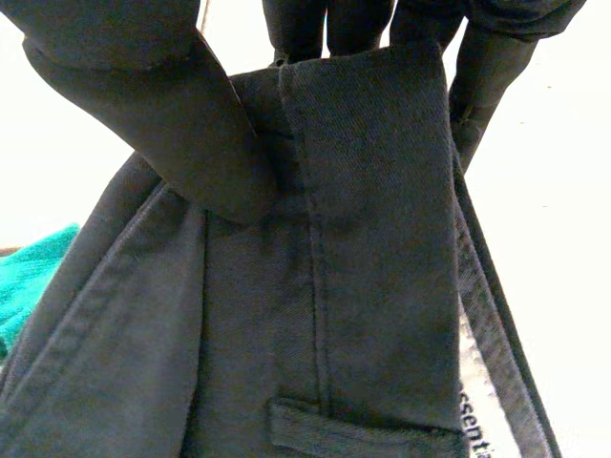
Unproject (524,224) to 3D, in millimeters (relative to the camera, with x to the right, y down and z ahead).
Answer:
(352, -2, 591)

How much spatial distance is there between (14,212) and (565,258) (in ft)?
2.814

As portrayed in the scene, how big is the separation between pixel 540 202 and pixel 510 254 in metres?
0.093

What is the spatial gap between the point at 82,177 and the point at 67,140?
64 mm

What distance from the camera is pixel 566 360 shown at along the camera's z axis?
1.817 ft

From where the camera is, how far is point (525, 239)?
1.929ft

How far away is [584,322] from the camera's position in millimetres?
551

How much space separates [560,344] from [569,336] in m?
0.018

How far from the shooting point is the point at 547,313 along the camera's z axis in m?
0.569

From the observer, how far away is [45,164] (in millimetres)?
593

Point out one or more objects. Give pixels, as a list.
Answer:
- green cloth [29,277]
- waistband [363,191]

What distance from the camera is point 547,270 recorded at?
57.2cm

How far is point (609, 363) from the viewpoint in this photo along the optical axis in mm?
532

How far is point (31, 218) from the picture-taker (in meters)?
0.591

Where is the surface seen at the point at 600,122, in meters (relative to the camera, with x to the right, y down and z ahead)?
(0.451, -0.156, 0.562)
